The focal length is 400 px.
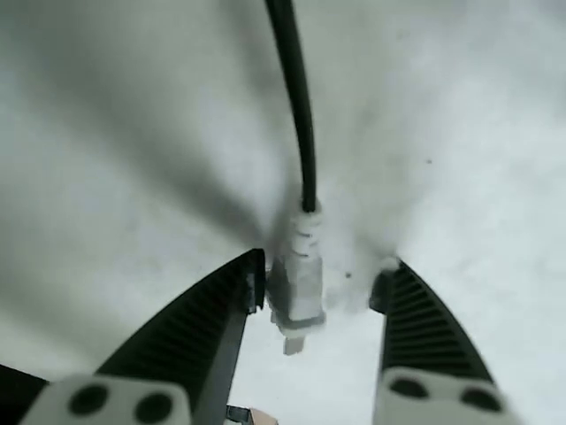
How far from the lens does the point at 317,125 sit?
3.48 inches

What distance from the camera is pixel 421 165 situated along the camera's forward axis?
0.302 ft

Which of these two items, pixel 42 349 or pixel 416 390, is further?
pixel 42 349

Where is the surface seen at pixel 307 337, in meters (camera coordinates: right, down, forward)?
(0.006, 0.048, 0.155)

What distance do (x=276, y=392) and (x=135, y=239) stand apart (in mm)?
109

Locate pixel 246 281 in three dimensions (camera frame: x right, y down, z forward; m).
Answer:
(-0.013, 0.020, 0.116)

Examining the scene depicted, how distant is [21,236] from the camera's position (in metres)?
0.134

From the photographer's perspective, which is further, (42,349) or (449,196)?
(42,349)

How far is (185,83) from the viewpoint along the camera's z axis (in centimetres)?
8.6

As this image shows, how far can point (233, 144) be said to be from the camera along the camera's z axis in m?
0.096

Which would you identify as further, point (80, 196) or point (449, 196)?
point (80, 196)

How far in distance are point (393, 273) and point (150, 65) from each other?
3.30 inches

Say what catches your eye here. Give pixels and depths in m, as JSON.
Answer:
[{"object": "white two-prong plug", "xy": [297, 283], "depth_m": 0.112}]

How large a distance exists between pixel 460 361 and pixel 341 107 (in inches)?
2.34

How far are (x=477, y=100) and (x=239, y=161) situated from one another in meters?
0.054

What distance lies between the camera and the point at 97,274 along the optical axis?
0.144m

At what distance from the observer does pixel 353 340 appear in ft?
0.493

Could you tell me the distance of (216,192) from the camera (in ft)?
0.355
